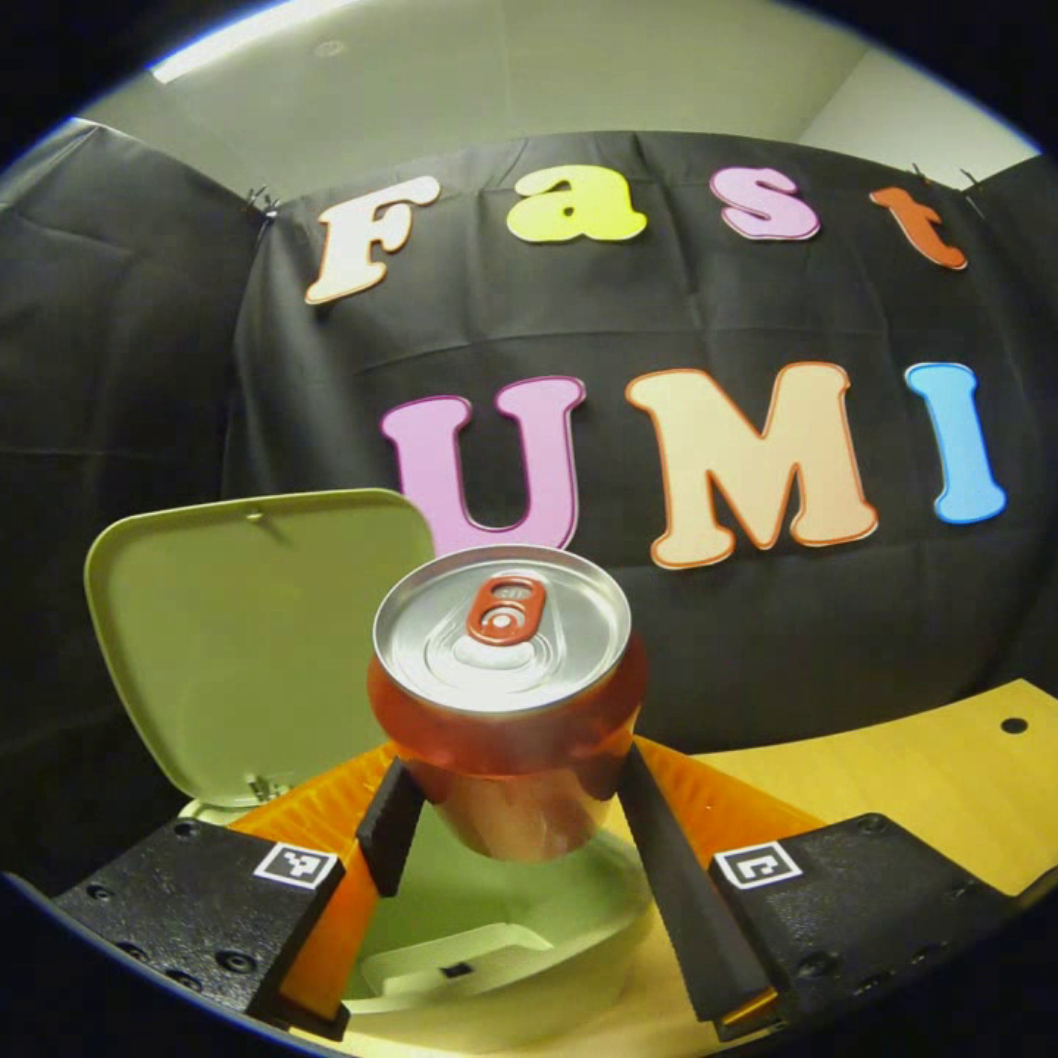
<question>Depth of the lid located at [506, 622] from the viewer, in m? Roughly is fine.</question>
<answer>about 0.10 m</answer>
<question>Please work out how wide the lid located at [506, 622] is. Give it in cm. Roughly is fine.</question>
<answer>about 6 cm</answer>
